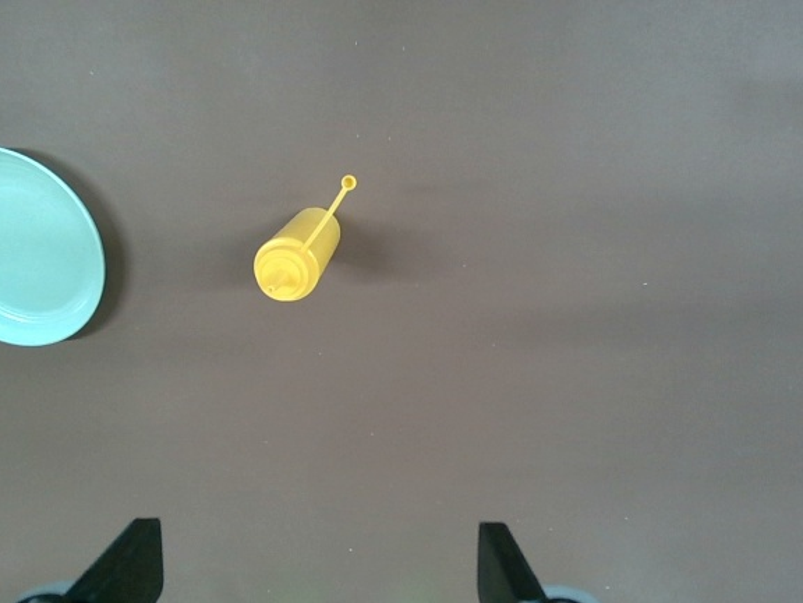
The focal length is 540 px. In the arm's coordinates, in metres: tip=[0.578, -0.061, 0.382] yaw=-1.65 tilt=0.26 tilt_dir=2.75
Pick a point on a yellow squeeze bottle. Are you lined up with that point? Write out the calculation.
Yellow squeeze bottle: at (293, 258)
Going straight down, the gripper lands at: (377, 259)
Error right in the image ≈ -0.053 m
Error up in the image ≈ 0.032 m
Image right, in the arm's axes = (cos(yaw), sin(yaw)) = (cos(-1.65), sin(-1.65)) = (-0.079, -0.997)
Image up, in the arm's axes = (-sin(yaw), cos(yaw)) = (0.997, -0.079)
Move = error right × image right + error up × image up = -0.053 × (-0.079, -0.997) + 0.032 × (0.997, -0.079) = (0.036, 0.050) m
New position = tip + move = (0.578, -0.061) + (0.036, 0.050) = (0.614, -0.011) m
Length of the move = √(0.036² + 0.050²) = 0.062 m
Lined up (within 0.02 m)? 0.062 ≥ 0.02, so no
